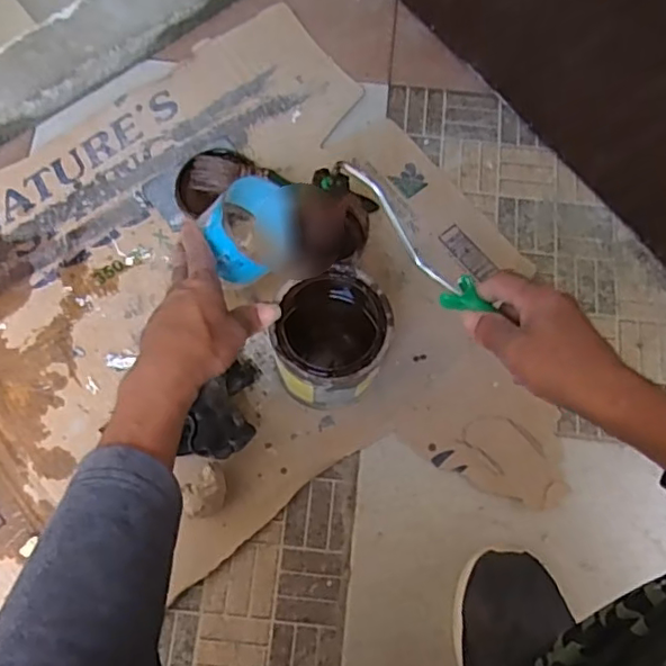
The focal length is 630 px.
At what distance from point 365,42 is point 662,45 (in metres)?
0.366

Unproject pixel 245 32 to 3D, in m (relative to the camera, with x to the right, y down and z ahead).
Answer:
(-0.107, -0.369, 0.776)

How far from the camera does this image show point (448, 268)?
0.697 m

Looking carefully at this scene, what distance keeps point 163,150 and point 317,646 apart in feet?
1.819

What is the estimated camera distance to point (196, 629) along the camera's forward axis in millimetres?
590

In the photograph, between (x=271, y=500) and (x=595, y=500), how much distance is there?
1.073 ft

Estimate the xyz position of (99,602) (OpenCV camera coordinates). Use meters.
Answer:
(-0.120, 0.138, 0.324)

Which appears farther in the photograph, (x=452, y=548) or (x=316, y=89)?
(x=316, y=89)

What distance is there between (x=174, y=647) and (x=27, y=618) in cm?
31.4

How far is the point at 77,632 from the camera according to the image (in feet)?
1.020

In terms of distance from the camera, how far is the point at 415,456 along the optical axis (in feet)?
2.088

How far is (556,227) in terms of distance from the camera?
721 mm

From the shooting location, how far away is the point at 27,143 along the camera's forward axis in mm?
731

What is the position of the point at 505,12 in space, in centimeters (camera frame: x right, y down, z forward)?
(18.2, -33.8, 66.8)

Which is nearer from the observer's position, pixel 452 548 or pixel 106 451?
pixel 106 451

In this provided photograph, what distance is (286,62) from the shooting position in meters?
0.769

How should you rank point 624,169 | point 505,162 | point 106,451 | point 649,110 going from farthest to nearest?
1. point 505,162
2. point 624,169
3. point 649,110
4. point 106,451

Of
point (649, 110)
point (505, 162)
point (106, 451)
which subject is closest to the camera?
point (106, 451)

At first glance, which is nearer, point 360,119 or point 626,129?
point 626,129

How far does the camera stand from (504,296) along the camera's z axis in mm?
474

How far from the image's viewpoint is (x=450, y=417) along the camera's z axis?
65.0 centimetres

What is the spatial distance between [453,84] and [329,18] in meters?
0.179

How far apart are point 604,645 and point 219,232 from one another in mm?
405
